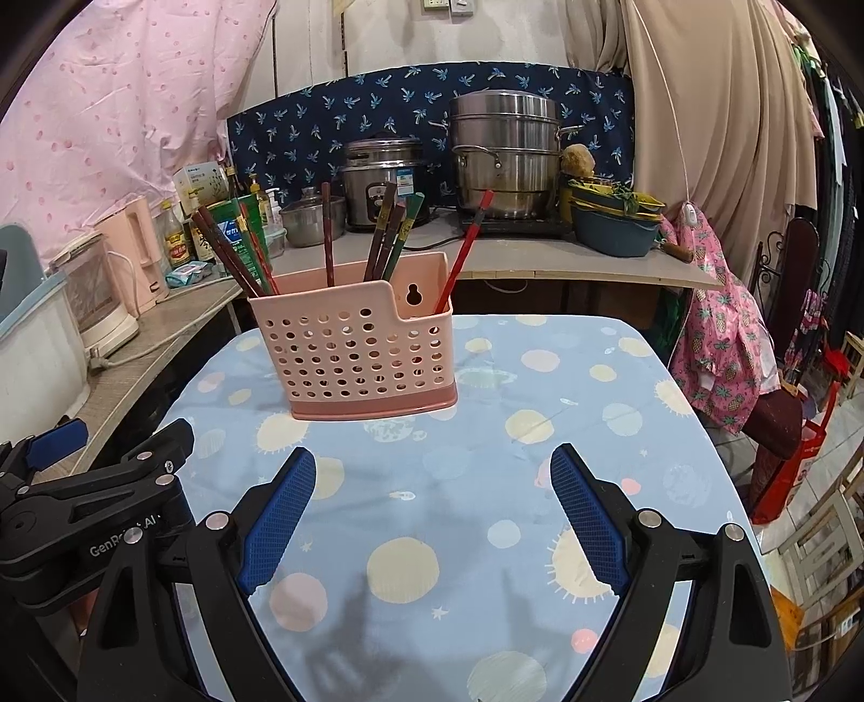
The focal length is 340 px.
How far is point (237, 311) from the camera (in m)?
0.670
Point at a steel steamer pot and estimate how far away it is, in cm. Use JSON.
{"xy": [505, 135], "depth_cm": 60.3}
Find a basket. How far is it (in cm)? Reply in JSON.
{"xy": [355, 349], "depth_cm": 29.9}
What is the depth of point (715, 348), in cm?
63.6
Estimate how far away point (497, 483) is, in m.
0.265
